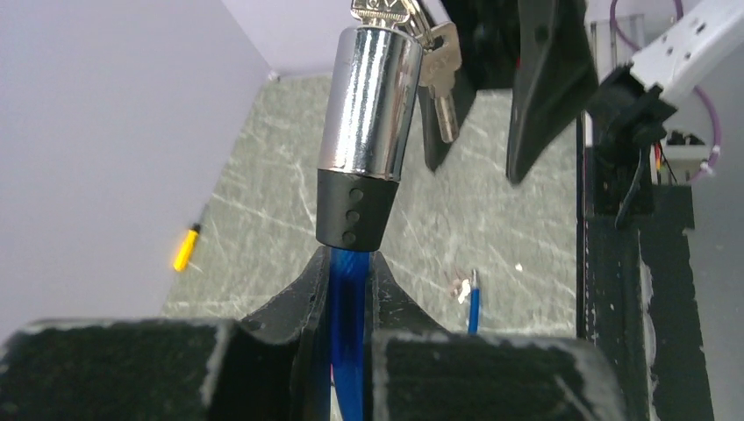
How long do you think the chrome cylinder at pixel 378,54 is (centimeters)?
I'd guess 3.9cm.
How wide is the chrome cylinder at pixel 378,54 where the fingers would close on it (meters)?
About 0.023m.
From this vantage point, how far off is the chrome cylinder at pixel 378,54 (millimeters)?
The chrome cylinder at pixel 378,54 sits about 99mm away.
